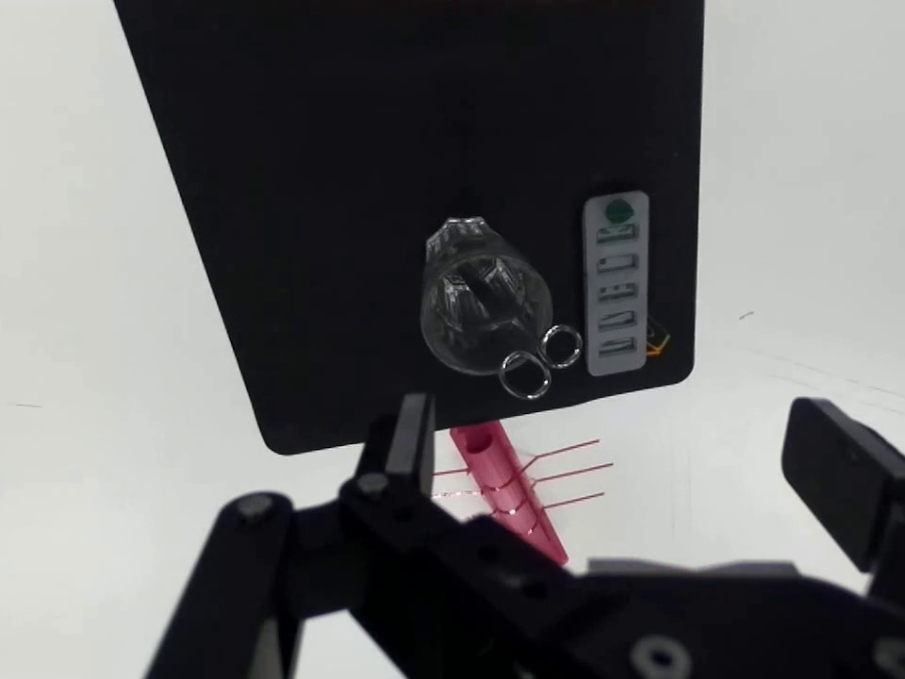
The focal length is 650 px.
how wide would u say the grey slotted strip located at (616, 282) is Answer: 0.051 m.
